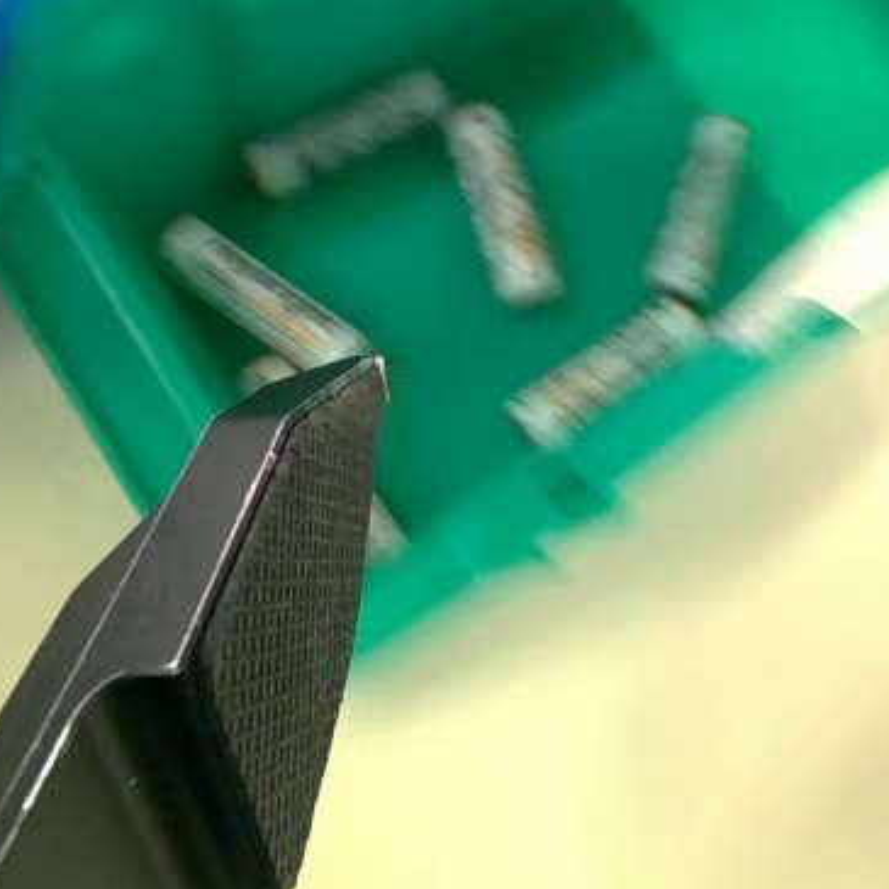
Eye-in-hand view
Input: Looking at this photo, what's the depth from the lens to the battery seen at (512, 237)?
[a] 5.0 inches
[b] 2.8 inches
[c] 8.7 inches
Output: [c] 8.7 inches
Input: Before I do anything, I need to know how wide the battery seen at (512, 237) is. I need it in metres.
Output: 0.014 metres
